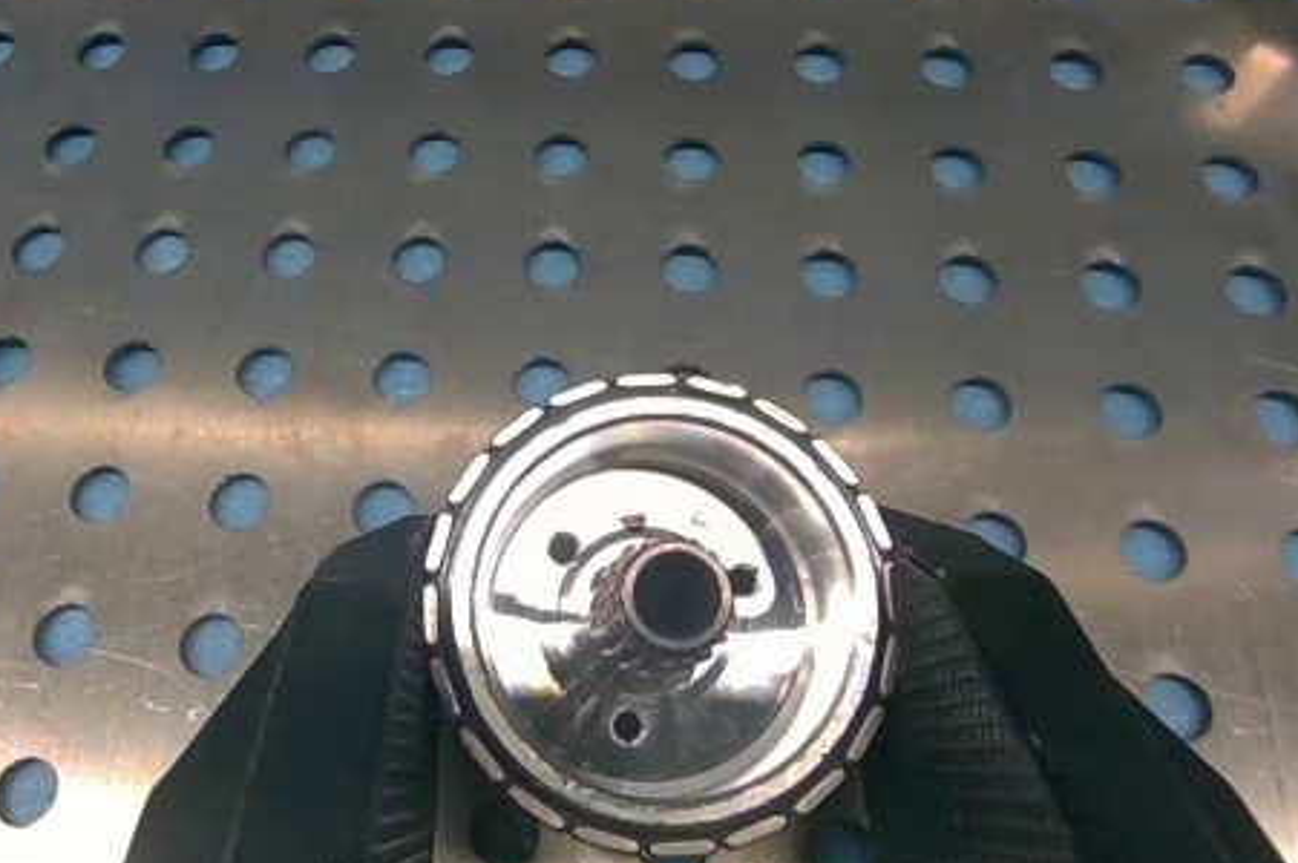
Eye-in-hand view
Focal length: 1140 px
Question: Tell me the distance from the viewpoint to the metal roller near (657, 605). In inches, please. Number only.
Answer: 3

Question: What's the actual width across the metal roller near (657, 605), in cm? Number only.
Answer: 3

